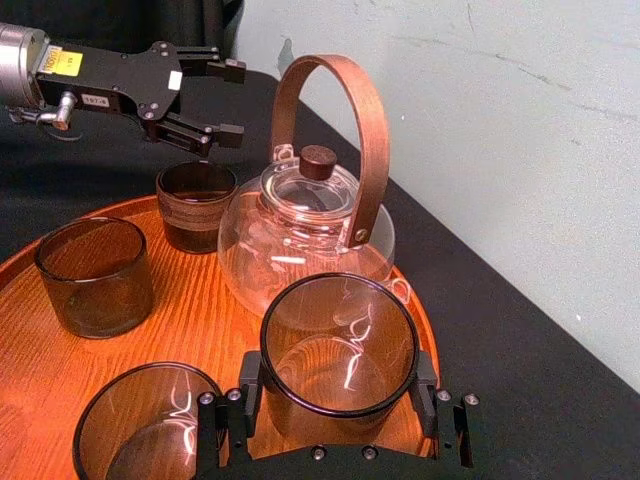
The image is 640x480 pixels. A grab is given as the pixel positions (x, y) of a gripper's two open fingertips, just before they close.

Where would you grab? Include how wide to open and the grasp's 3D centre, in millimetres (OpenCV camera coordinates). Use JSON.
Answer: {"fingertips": [[26, 295], [164, 262]], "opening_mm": 88, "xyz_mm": [-158, 22, 278]}

